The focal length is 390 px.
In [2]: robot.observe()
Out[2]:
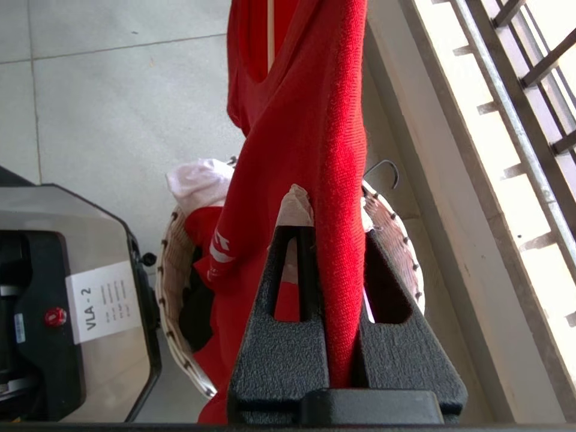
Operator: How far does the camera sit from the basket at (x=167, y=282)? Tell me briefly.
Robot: Depth: 20.7 inches.
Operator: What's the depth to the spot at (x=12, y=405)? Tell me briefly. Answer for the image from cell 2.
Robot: 21.9 inches or so.
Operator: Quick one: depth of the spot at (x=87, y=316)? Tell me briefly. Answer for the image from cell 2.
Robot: The depth is 22.2 inches.
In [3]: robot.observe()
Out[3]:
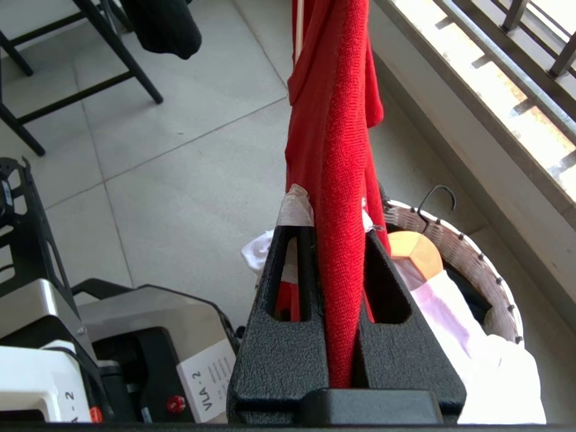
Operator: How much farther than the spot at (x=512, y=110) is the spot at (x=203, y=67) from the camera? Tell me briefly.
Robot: That's about 21.9 inches.
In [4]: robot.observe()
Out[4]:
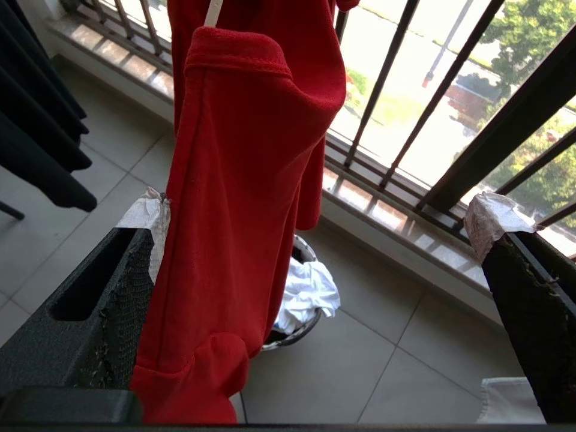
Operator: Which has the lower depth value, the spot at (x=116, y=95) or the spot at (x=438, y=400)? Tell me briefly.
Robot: That would be the spot at (x=438, y=400).
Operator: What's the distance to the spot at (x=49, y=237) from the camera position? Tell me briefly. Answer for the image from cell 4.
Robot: Depth: 56.5 inches.
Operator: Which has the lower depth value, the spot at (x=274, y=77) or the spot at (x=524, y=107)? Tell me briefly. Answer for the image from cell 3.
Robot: The spot at (x=524, y=107) is closest.
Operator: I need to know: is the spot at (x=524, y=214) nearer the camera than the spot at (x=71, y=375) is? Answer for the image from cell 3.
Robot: no
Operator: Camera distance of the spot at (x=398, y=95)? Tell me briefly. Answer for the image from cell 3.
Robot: I'd say 41.5 inches.
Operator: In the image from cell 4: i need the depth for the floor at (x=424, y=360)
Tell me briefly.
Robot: That's 52.2 inches.
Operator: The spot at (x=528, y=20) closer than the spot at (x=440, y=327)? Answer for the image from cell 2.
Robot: yes
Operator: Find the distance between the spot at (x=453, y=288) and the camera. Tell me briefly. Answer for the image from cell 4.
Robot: The spot at (x=453, y=288) sits about 51.3 inches away.
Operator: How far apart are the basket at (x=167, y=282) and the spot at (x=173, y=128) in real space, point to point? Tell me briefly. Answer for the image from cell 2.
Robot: Best guess: 20.9 inches.
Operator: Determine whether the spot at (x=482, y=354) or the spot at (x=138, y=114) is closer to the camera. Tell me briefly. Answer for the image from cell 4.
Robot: The spot at (x=482, y=354) is the nearer one.
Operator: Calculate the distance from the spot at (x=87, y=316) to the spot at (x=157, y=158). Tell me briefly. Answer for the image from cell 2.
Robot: About 17.9 inches, straight-line.
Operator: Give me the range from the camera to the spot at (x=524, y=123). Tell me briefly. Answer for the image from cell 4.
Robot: Around 30.8 inches.
